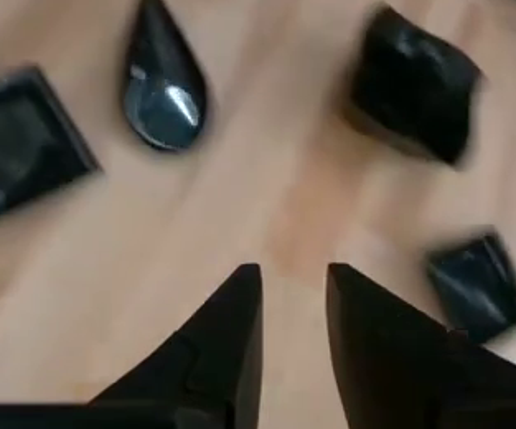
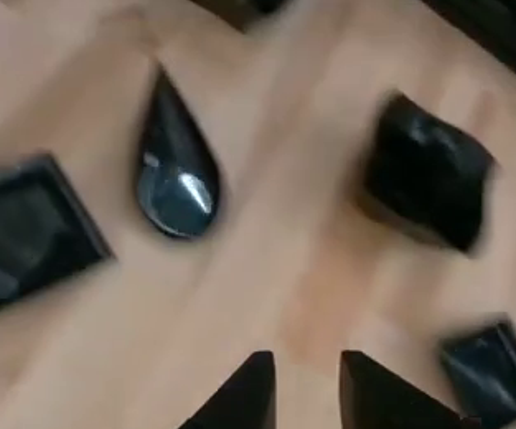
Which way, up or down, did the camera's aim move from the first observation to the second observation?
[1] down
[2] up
2

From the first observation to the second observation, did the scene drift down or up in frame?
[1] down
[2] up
1

